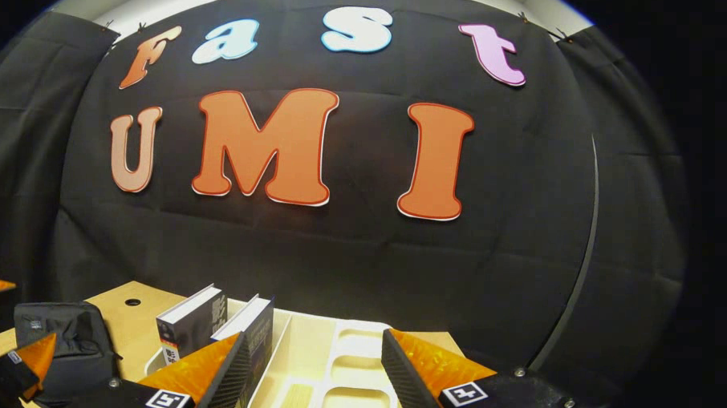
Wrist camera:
* **the books at [216, 321] depth estimate:** 29.7cm.
* **the spot at pixel [472, 165] depth from viewpoint:** 55.8cm.
* **depth reading for the spot at pixel [281, 236]:** 57.7cm.
* **the spot at pixel [169, 64] distance to camera:** 52.1cm.
* **the spot at pixel [497, 268] range from camera:** 59.7cm.
